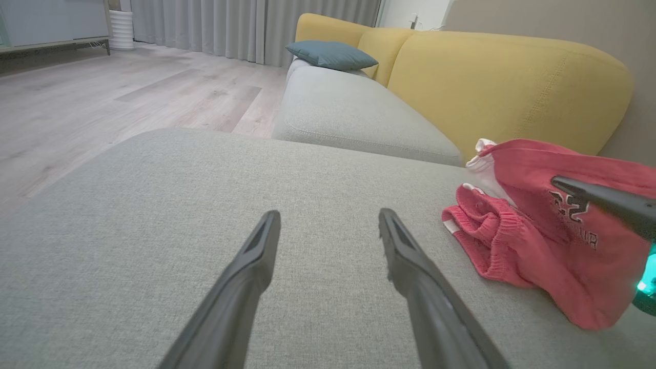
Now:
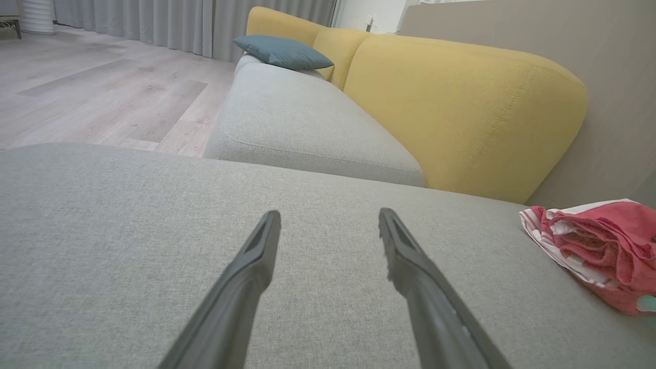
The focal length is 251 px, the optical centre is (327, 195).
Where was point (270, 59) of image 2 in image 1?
[319, 62]
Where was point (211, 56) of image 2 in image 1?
[263, 63]
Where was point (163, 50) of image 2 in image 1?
[222, 59]
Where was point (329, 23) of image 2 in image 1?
[373, 24]
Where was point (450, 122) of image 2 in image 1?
[490, 110]
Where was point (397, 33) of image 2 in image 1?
[442, 28]
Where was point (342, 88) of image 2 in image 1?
[386, 85]
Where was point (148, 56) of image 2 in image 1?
[210, 65]
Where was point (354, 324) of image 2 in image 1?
hidden
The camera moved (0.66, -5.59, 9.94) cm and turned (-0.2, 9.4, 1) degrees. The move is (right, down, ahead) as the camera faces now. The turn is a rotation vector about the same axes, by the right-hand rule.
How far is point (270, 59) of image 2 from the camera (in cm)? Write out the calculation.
Same point in image 1: (319, 62)
Lens distortion: small
With the camera's turn undone = (319, 62) rotated by (0.2, -9.4, -1) degrees = (275, 59)
Disparity in x = 275 − 270 = 5 px, too small to triangulate
Estimated depth ≈ 140.1 cm
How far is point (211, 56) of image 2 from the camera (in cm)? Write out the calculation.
Same point in image 1: (263, 63)
Lens distortion: small
With the camera's turn undone = (263, 63) rotated by (0.2, -9.4, -1) degrees = (214, 56)
Disparity in x = 214 − 211 = 3 px, too small to triangulate
Estimated depth ≈ 304.0 cm
